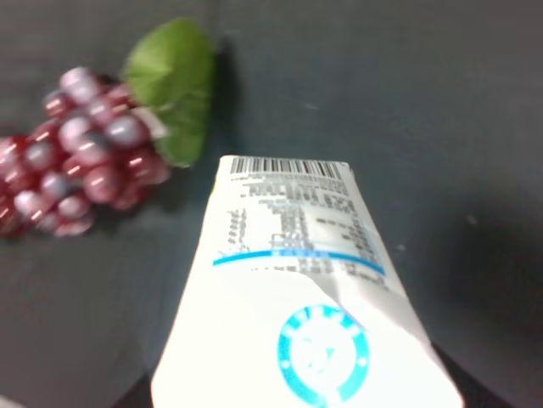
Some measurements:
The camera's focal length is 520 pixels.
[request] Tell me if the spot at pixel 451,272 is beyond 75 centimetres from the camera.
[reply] no
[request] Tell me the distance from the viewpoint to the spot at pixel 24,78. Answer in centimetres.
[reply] 33.5 centimetres
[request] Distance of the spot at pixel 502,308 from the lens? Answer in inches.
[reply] 11.9 inches
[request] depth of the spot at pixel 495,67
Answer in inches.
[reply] 10.8 inches
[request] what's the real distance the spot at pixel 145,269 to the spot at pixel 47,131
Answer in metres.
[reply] 0.119 metres
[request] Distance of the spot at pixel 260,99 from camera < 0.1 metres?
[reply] no
